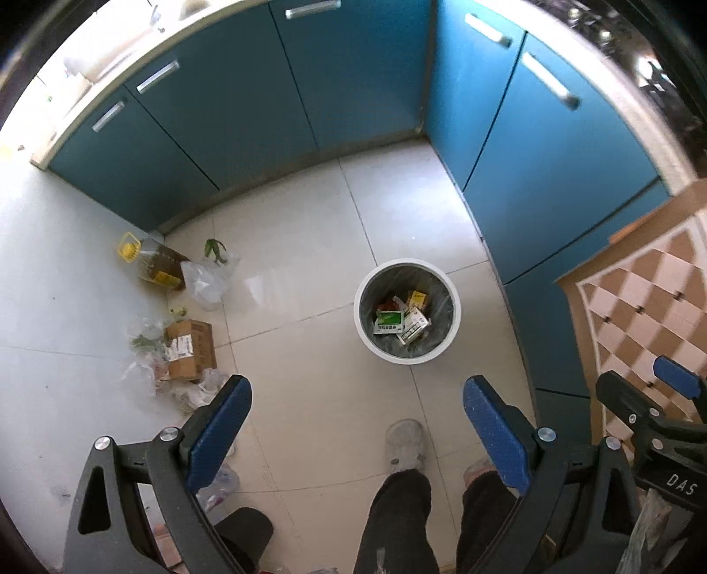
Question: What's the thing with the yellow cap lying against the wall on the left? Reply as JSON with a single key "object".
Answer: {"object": "large plastic bottle of brownish-yellow liquid, probably cooking oil"}

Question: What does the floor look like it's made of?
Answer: glossy ceramic or stone tiles

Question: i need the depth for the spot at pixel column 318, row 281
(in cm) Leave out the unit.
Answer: 84.3

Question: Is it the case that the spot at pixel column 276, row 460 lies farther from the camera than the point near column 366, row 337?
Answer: yes

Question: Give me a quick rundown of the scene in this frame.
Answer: It's a top-down view of a kitchen with blue cabinets along two sides and a pale tiled floor. A round bin with a few small boxes in it stands on the floor, and a big oil bottle, a cardboard box and plastic bags sit by the left wall. Black gripper arms with blue pads show at the bottom, along with someone's legs and shoes.

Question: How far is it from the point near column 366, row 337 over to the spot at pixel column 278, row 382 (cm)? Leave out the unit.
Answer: 39.6

